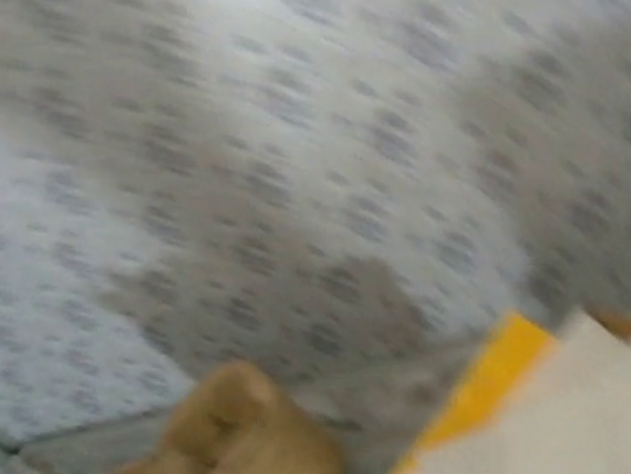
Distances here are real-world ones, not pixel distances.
The distance separating pixel x=219, y=231 and pixel x=94, y=82 is roughly 16.5 cm.
Pixel x=6, y=151 and pixel x=270, y=436 are 33.2 cm apart.
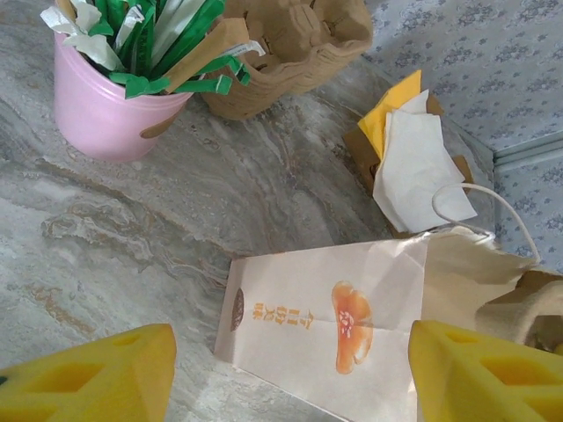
The distance separating pixel x=20, y=243 and pixel x=255, y=351 is roughly 23.5 cm.
Pixel x=486, y=52 and pixel x=535, y=134 are 31.6 cm apart.
